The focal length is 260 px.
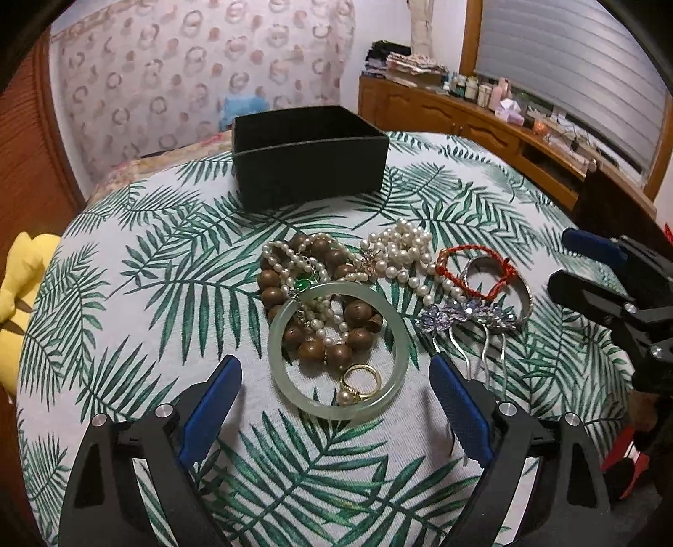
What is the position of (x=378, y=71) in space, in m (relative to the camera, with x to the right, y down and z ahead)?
(0.334, -1.714, 1.517)

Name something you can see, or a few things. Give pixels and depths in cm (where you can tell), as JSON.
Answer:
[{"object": "black box", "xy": [309, 168], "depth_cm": 19.0}, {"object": "leaf-print bedspread", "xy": [139, 269], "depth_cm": 16.5}, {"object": "jade bangle", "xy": [339, 351]}, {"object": "brown wooden bead strand", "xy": [313, 303]}]

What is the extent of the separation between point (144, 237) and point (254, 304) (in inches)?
5.72

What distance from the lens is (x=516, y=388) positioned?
0.122 m

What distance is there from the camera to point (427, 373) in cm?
13.0

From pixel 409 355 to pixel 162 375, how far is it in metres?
0.139

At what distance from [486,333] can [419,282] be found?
0.056m

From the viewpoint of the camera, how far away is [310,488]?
92 millimetres

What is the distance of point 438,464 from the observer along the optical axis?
0.099 m

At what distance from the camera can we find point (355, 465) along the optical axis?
0.100 meters

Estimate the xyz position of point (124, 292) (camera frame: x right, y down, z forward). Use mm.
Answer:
(-164, 5, 151)

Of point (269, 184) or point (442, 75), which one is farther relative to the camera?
point (442, 75)

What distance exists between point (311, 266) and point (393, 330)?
0.219ft

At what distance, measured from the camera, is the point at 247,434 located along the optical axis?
10.6cm

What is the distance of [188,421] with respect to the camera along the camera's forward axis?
0.063 metres

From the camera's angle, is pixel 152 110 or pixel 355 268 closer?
pixel 355 268

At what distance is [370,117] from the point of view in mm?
1820

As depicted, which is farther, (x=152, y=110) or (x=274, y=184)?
(x=152, y=110)
